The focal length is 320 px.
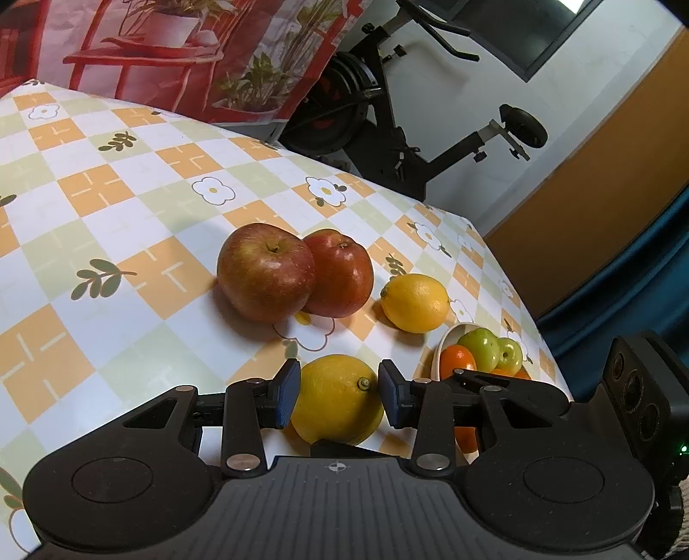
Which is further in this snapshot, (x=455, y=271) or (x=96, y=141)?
(x=455, y=271)

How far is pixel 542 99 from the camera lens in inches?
39.59

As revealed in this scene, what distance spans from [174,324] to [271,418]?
11.9 centimetres

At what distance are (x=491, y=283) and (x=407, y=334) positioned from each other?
0.973ft

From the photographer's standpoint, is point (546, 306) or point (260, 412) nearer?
point (260, 412)

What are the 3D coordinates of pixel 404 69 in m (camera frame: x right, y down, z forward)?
(0.311, -1.038, 1.224)

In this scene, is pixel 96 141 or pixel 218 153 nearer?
pixel 96 141

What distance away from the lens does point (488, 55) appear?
102.3 centimetres

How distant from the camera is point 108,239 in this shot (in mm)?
185

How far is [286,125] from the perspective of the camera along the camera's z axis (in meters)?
1.221

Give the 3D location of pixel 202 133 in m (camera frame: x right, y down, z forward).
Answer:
(-0.161, -0.187, 0.326)

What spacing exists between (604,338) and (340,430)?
2.739 feet

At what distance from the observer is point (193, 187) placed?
0.265m

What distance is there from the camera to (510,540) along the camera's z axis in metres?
0.035

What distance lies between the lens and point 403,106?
131.0 cm

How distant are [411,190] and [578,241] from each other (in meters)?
0.699

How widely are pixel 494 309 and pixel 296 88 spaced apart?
1.058 m

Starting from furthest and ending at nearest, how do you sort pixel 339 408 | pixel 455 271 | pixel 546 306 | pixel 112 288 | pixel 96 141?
pixel 546 306 > pixel 455 271 > pixel 96 141 > pixel 112 288 > pixel 339 408

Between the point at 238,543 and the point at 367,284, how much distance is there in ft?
0.707

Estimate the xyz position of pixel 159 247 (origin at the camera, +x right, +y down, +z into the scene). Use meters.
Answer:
(-0.131, -0.032, 0.209)

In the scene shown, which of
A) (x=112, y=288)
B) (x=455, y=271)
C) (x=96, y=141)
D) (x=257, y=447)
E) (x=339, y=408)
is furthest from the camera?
(x=455, y=271)

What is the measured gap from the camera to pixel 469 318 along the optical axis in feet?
1.296

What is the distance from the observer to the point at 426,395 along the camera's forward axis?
94mm
